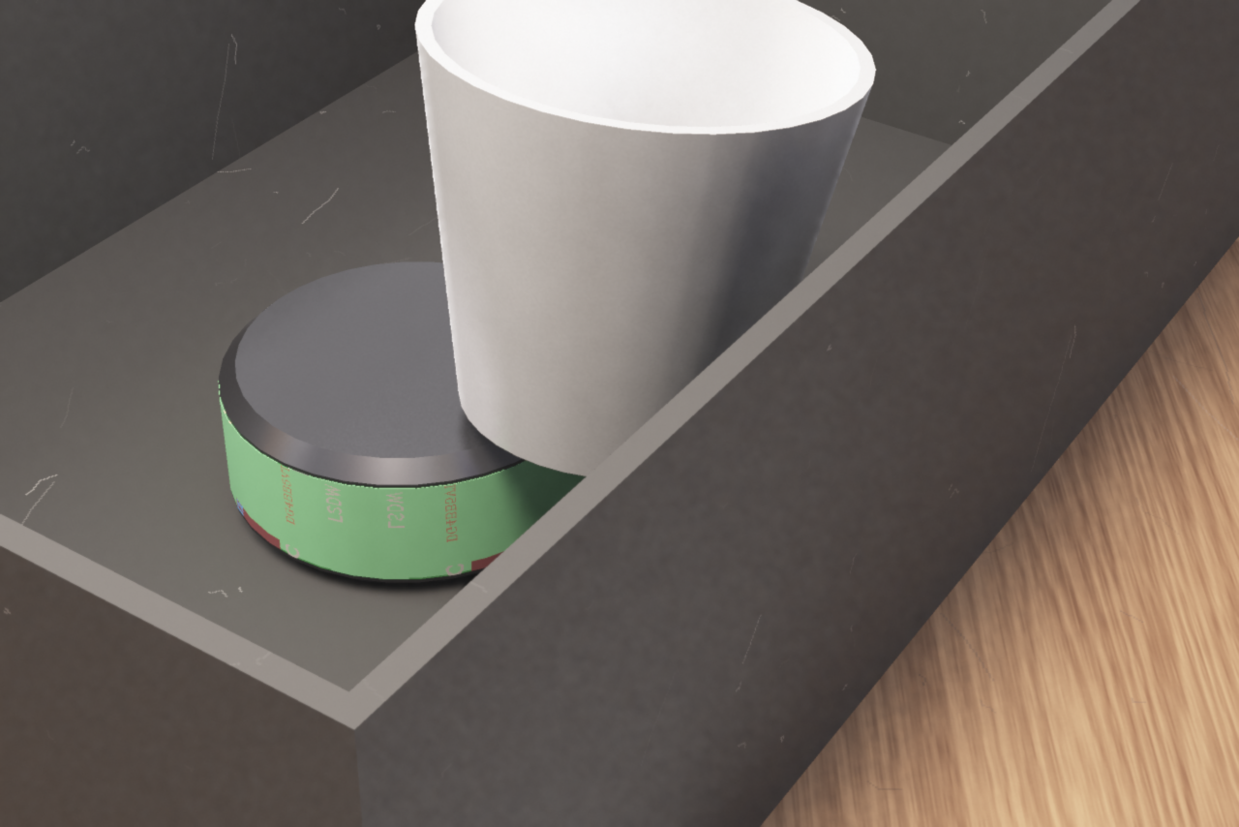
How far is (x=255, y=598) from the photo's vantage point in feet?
1.484

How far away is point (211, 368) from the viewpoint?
0.521m

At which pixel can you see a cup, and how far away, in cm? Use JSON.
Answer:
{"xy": [620, 211], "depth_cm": 38.1}

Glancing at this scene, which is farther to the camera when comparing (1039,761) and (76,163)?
(76,163)

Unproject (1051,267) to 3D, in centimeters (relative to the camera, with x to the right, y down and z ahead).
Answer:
(9.2, -3.1, 44.3)

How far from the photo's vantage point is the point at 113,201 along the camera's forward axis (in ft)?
1.861

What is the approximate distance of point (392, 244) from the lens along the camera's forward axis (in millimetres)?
570

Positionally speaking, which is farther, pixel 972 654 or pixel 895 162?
pixel 895 162

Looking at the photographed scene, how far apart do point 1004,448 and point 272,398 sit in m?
0.161

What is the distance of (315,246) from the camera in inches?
22.38

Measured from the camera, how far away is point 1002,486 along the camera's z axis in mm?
468

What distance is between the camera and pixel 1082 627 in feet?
1.495

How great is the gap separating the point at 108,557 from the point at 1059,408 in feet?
0.723

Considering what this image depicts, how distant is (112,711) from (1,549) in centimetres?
2.7

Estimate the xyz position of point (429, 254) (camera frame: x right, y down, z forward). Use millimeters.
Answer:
(-52, -43, 566)

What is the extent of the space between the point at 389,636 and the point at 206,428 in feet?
0.291

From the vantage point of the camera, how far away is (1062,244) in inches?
17.45

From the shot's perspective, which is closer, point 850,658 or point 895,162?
point 850,658
